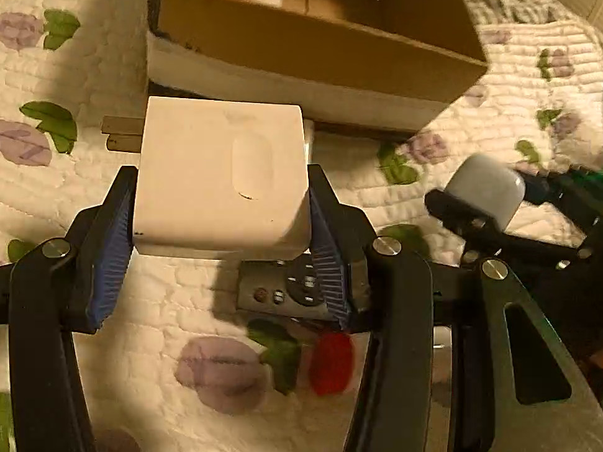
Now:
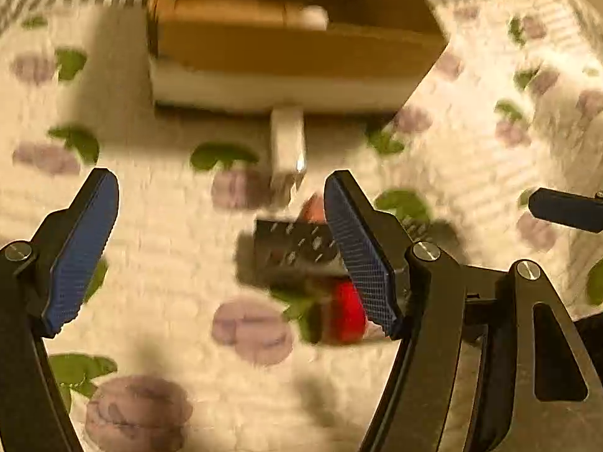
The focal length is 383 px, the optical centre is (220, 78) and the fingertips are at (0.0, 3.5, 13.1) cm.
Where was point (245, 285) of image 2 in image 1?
[221, 322]
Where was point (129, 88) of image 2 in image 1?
[121, 66]
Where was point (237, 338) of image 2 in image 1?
[203, 380]
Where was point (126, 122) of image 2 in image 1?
[112, 106]
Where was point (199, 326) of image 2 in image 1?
[162, 364]
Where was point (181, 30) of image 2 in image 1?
[188, 5]
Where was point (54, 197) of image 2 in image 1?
[15, 192]
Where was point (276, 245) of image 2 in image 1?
[263, 282]
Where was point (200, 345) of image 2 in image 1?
[160, 386]
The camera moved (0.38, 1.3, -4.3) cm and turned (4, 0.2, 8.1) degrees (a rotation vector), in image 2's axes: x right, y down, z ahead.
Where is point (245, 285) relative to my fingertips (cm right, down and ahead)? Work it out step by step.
Match in image 1: (221, 322)
Lens distortion: too large to triangulate
Depth ~ 20.7 cm
Right of the camera ~ 1.5 cm
Down from the camera ~ 12.6 cm
From the fingertips = (right, down, depth) - fingertips = (1.5, 12.6, 20.7) - (0.0, 3.5, 13.1) = (1.5, 9.1, 7.6) cm
Would the fingertips close on that exact spot? no
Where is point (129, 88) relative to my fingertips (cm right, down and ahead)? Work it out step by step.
Match in image 1: (121, 66)
Lens distortion: small
Without the rotation = (121, 66) rotated by (-4, -0.2, -8.1) degrees = (121, 107)
Disparity in y = 107 - 88 = 19 px
Pixels from centre = 107 - 78 = 29 px
Depth = (focal length * move down - pixels from centre * move ahead) / disparity = (383 * 1.3 - 29 * (-4.3)) / 19 = (497.9 - (-124.7)) / 19 = 622.6 / 19 = 32.8 cm
Right of the camera = (x - centre x) * depth / focal length = (129 - 220) * 32.8 / 383 = -7.8 cm
Down from the camera = (y - centre y) * depth / focal length = (88 - 78) * 32.8 / 383 = 0.9 cm
From the fingertips = (right, down, depth) - fingertips = (-7.8, 0.9, 32.8) - (0.0, 3.5, 13.1) = (-7.8, -2.6, 19.7) cm
Would the fingertips close on that exact spot? no
